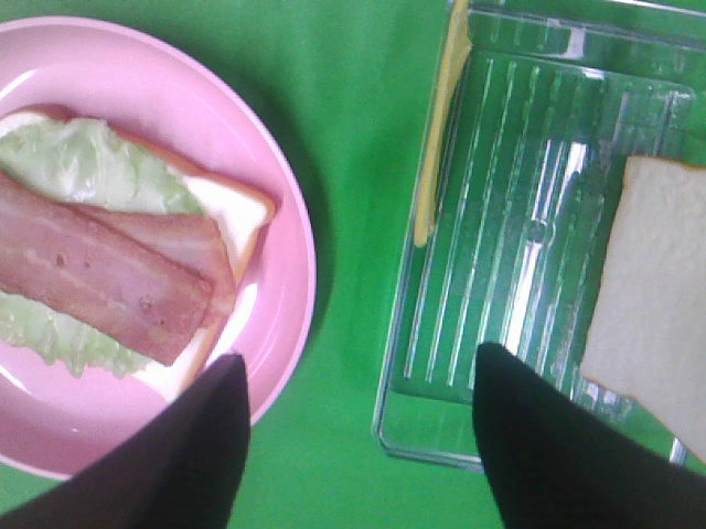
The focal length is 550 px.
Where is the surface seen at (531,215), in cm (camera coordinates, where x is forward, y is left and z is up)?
(27.3, -8.8, 1.4)

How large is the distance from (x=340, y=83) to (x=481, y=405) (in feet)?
0.626

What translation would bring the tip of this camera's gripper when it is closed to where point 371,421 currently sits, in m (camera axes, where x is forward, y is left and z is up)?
(0.171, -0.009, -0.062)

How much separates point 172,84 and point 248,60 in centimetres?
3.8

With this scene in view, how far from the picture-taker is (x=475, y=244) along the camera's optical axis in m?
0.275

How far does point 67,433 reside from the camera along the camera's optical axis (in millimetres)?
277

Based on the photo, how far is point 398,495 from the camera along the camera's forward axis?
297 millimetres

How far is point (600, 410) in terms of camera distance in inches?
11.27

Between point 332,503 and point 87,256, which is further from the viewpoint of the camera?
point 332,503

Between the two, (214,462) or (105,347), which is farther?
(105,347)

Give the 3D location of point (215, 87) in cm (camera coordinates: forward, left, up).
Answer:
(23.7, 5.9, 6.7)

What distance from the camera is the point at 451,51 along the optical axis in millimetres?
194

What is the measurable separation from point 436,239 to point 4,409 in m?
0.229

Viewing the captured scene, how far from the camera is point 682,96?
0.264 metres

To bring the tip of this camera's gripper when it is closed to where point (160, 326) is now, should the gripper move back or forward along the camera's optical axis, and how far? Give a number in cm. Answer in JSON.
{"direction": "forward", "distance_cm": 12.6}

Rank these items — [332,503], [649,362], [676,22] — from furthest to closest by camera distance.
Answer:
[332,503] → [676,22] → [649,362]

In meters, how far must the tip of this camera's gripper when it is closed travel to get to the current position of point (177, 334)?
0.149

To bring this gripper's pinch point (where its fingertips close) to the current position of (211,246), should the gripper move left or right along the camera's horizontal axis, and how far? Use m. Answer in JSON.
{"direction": "left", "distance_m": 0.064}

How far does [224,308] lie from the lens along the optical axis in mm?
249

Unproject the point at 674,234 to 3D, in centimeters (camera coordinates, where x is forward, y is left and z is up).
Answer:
(22.6, -13.0, 0.4)

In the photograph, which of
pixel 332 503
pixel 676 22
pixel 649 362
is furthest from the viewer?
pixel 332 503

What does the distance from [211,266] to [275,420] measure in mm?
97

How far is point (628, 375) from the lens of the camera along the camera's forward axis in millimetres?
243

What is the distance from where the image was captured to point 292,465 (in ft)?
0.968

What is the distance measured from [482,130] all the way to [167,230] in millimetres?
155

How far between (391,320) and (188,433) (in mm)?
203

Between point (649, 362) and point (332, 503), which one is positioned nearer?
point (649, 362)
